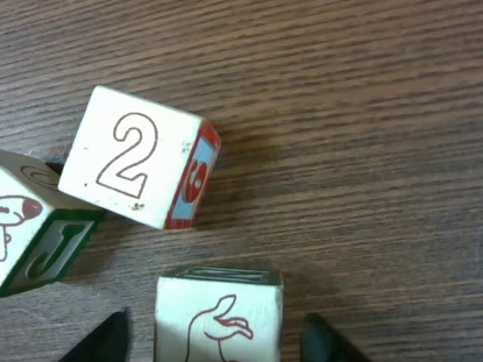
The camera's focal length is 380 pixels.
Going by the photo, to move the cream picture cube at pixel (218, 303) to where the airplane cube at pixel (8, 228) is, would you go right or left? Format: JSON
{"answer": "left"}
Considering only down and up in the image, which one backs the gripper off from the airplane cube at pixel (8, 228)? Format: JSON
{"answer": "down"}
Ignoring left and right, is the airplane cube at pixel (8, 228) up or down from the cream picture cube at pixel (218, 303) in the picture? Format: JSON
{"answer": "up"}
